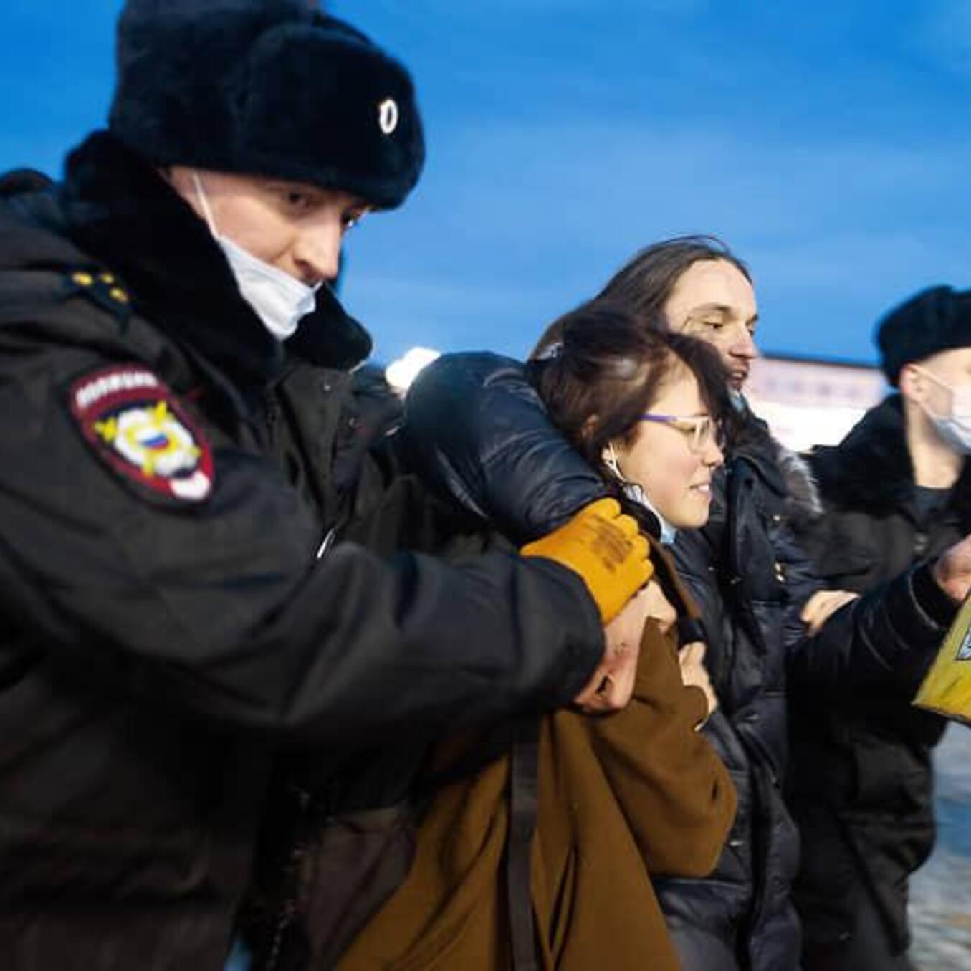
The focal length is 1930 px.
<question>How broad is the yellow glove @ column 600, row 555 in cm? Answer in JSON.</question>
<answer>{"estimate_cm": 10}</answer>
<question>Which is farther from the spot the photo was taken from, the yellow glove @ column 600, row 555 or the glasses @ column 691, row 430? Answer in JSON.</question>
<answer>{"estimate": "glasses"}</answer>
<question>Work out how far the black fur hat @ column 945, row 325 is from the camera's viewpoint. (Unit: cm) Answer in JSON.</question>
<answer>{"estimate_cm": 323}</answer>
